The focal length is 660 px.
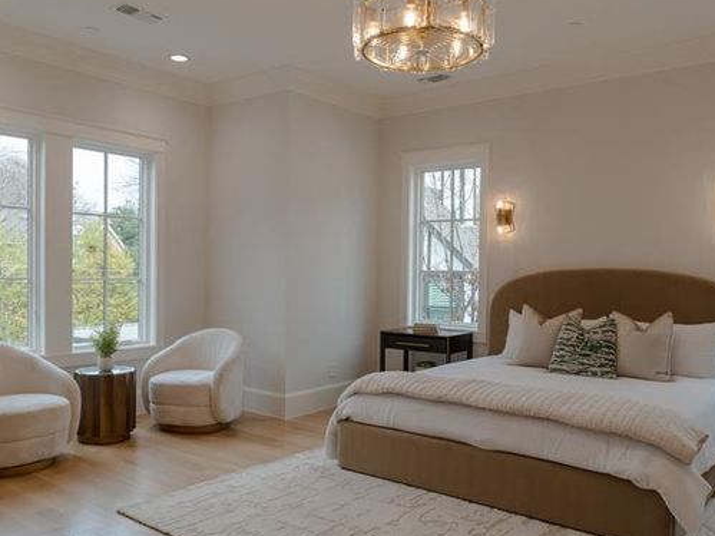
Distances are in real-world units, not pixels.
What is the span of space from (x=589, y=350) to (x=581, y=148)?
1.84m

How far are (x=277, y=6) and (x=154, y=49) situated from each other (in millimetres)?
1416

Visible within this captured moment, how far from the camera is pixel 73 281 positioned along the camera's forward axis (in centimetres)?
541

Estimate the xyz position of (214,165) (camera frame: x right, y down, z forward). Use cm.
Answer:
(-138, -98, 637)

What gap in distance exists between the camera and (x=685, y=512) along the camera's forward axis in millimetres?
2945

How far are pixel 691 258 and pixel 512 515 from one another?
267 centimetres

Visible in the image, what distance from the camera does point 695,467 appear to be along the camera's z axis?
10.4 feet

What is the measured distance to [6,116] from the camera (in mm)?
4910

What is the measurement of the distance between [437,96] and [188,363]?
11.1 ft

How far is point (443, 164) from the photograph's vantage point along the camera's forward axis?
6.37 metres

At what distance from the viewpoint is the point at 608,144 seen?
5377 mm

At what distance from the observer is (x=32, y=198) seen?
5188 mm

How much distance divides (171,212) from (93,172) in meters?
0.76

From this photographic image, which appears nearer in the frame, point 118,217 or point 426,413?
point 426,413

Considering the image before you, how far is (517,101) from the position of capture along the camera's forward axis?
5.87 meters

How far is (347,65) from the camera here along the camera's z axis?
18.5ft

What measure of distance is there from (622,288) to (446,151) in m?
2.10

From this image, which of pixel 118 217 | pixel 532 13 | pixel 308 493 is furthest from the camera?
pixel 118 217

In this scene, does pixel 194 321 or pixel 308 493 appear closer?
pixel 308 493

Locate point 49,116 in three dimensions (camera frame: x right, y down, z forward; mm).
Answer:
(-2397, -1173, 5172)

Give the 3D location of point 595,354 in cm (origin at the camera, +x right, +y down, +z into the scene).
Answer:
(165, 60, 455)

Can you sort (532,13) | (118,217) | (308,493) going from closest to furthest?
(308,493), (532,13), (118,217)
